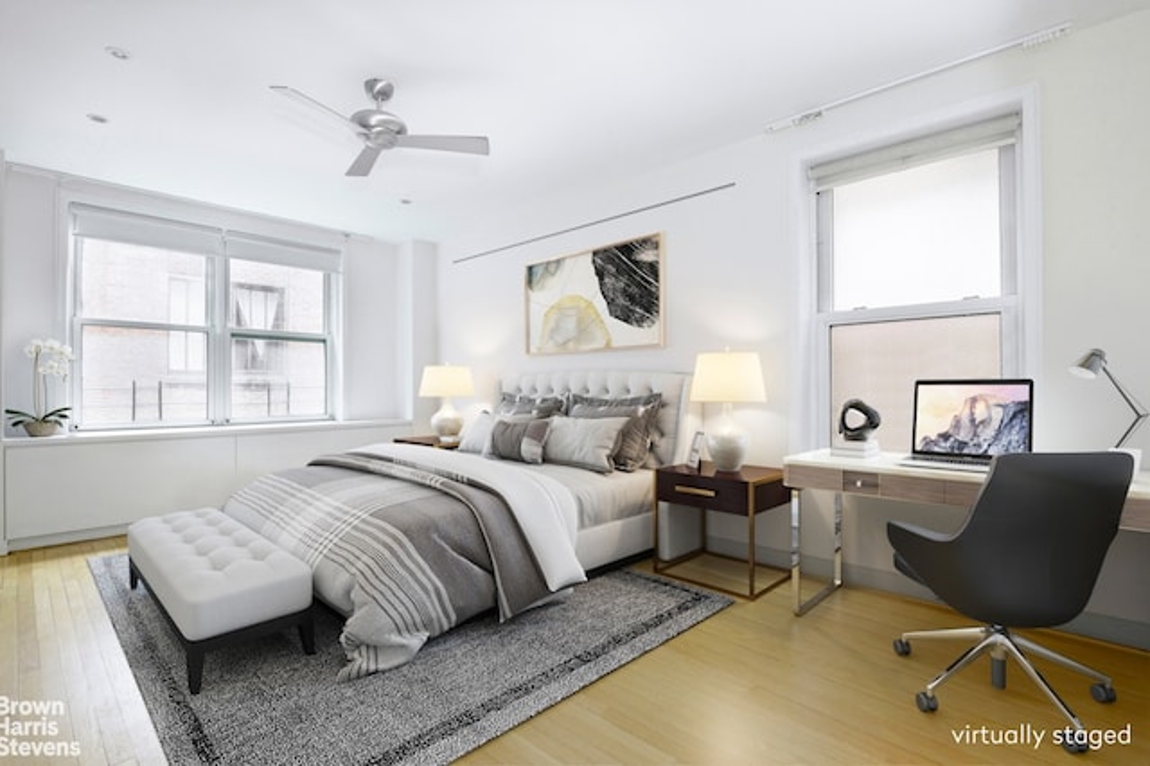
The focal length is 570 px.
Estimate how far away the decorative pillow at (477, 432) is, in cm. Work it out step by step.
Opposite edges: (483, 409), (472, 453)
True size ≈ 33.1 cm
Size in pixels = √((483 − 472)² + (453 − 409)²) = 45 px
Distance = focal length × true size ÷ size in pixels = 570 × 33.1 ÷ 45 = 419.3 cm
